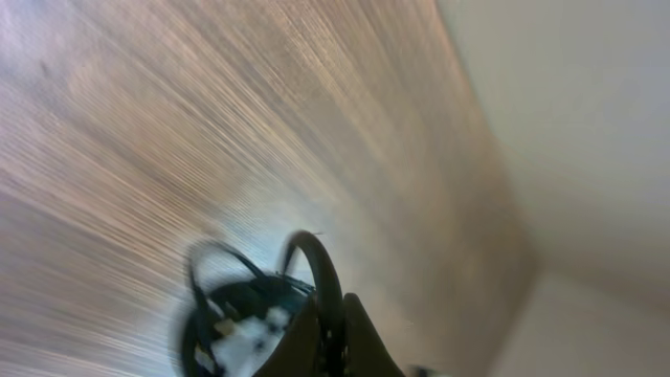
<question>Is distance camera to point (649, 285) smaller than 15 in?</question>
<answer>no</answer>
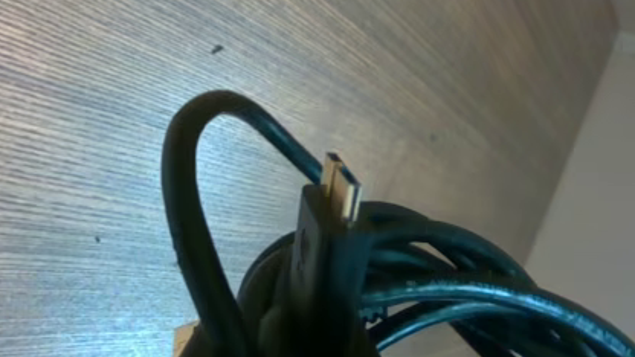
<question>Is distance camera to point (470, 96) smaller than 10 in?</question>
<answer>no</answer>
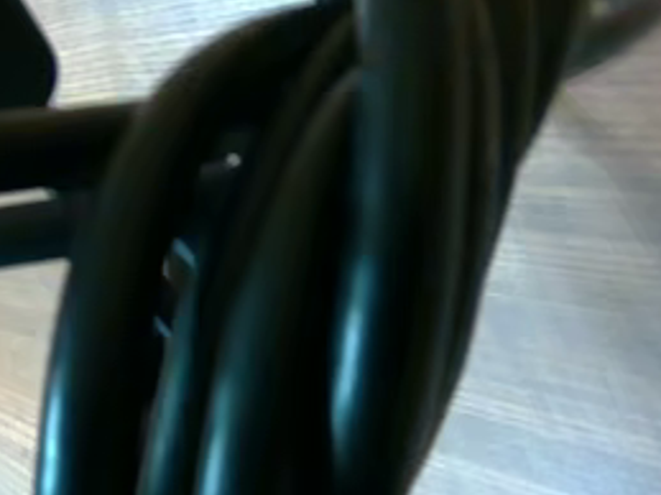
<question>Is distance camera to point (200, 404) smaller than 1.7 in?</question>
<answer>no</answer>
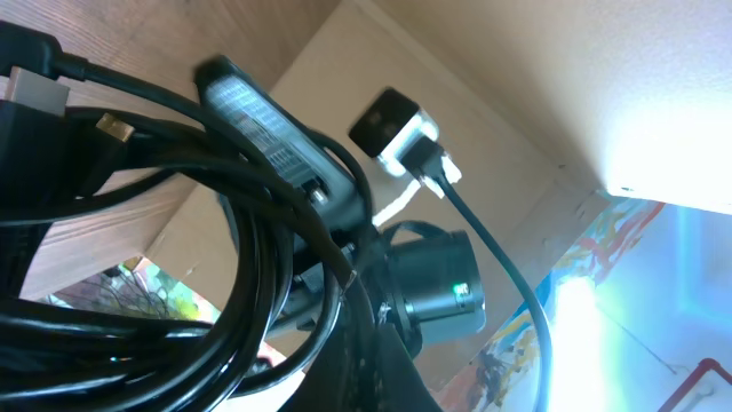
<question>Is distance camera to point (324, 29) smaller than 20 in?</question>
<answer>no</answer>
